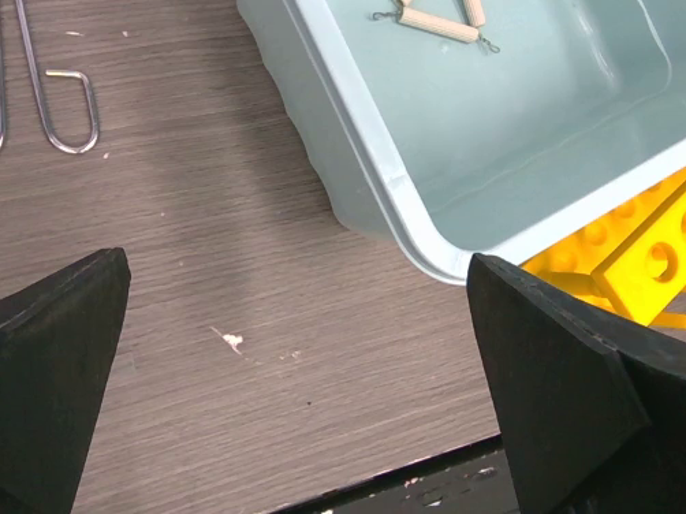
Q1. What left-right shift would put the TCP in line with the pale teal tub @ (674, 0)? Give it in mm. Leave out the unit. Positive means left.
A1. -239

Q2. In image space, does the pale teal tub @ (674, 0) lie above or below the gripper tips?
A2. above

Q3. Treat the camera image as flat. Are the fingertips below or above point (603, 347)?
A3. above

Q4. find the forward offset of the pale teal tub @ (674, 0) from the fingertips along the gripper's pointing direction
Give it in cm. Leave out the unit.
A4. 24.9

